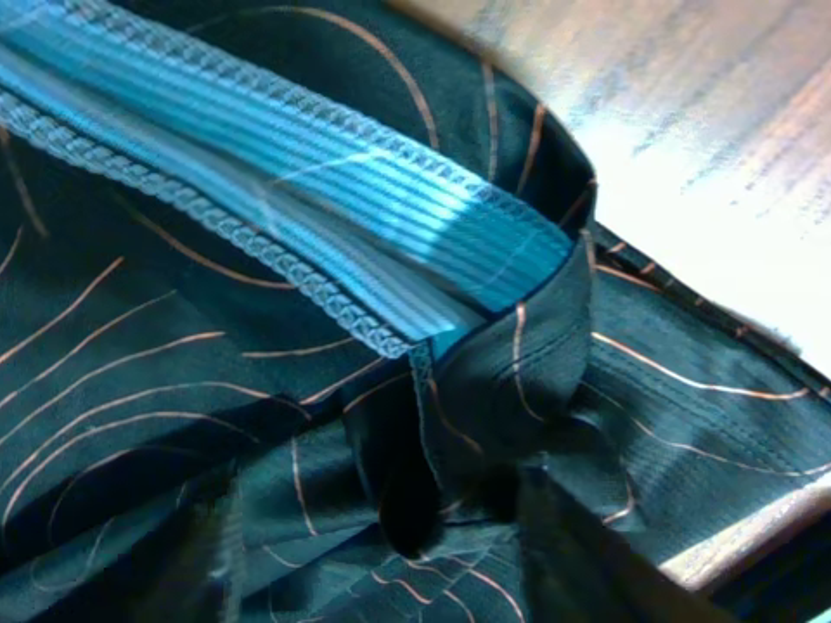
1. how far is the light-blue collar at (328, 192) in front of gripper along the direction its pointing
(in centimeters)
1.8 centimeters
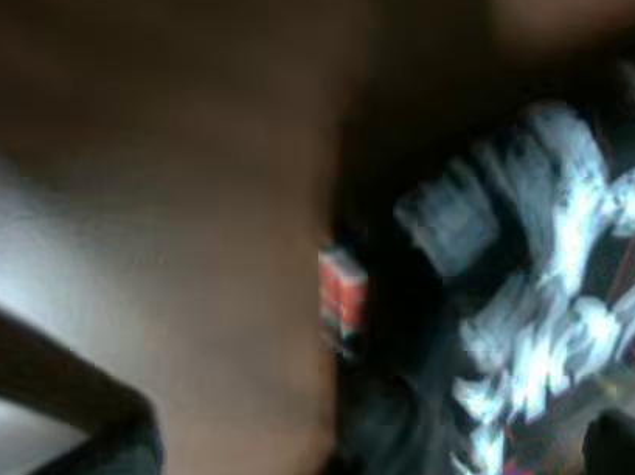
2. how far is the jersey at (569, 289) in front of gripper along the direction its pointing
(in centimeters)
2.1 centimeters
